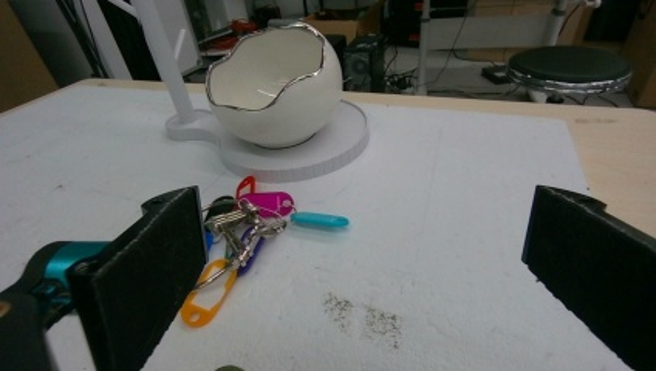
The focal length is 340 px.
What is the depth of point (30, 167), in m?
0.39
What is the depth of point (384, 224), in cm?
26.4
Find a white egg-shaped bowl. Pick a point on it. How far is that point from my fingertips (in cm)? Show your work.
Where the fingertips would meet: at (354, 204), depth: about 11.2 cm
White egg-shaped bowl: at (274, 81), depth: about 38.2 cm
Forward = object depth - fingertip depth = 38.2 - 11.2 = 27.0 cm
Right of the fingertips: about -6.9 cm
Down from the fingertips: about -12.5 cm
Distance = sqrt(forward^2 + right^2 + down^2) = sqrt(27.0^2 + (-6.9)^2 + (-12.5)^2) = 30.5 cm
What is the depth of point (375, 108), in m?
0.42
